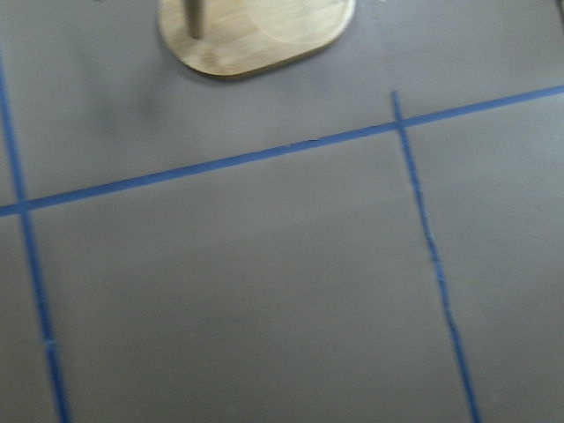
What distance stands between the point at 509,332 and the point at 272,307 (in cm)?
27.2

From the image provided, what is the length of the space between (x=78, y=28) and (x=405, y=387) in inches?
20.02

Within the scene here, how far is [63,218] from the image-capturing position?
0.40 meters

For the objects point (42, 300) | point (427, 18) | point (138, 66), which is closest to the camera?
point (42, 300)

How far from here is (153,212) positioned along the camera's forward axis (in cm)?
41.4

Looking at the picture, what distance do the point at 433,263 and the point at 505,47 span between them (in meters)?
0.28

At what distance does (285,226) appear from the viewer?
434 millimetres

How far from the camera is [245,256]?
0.42 m

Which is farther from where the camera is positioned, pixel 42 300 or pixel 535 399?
pixel 535 399

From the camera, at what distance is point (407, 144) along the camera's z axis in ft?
1.53

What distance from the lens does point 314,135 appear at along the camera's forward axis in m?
0.45

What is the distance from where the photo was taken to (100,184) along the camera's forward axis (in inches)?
16.08

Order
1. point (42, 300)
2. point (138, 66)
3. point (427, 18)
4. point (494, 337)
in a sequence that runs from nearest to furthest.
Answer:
point (42, 300)
point (138, 66)
point (494, 337)
point (427, 18)

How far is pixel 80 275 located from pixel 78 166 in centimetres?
10.8

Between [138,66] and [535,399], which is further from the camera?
[535,399]

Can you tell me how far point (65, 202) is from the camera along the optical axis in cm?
40.2

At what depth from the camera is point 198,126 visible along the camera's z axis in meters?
0.43

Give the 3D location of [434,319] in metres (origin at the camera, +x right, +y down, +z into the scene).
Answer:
(0.166, 0.116, 0.449)

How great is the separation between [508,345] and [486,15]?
39.4 centimetres

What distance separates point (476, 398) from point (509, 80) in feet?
1.23

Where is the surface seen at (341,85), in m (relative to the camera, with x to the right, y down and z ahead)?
(0.066, -0.145, 0.461)

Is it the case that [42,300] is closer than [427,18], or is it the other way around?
[42,300]

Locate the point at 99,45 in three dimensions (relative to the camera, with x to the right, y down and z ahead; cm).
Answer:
(-19.0, -17.4, 42.3)
